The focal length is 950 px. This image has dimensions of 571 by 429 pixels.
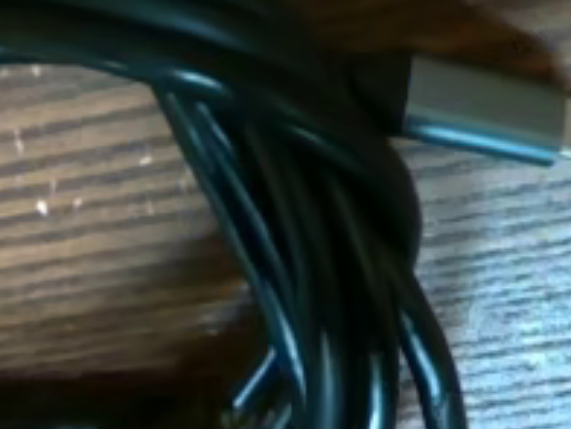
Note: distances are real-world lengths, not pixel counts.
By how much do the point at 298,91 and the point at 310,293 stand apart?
24mm

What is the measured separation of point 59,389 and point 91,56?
6.2 centimetres

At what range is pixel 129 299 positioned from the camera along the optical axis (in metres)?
0.144

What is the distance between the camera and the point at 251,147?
0.113 m

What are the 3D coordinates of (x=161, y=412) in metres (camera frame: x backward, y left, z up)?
(-0.146, 0.017, -0.028)

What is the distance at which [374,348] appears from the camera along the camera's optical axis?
117 mm

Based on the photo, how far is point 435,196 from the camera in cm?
12.7

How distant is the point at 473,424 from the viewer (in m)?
0.142

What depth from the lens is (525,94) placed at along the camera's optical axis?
0.114 meters

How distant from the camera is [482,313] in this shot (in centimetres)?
13.4

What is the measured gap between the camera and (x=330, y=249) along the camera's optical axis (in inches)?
4.51

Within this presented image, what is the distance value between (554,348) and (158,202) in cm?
5.9

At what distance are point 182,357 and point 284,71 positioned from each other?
56 mm

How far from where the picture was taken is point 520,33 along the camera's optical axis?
115mm

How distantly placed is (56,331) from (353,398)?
51 mm

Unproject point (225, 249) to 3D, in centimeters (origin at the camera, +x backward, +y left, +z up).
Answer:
(-13.8, 0.8, -0.5)

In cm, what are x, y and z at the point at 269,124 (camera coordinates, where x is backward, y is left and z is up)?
(-10.9, 0.2, 1.0)
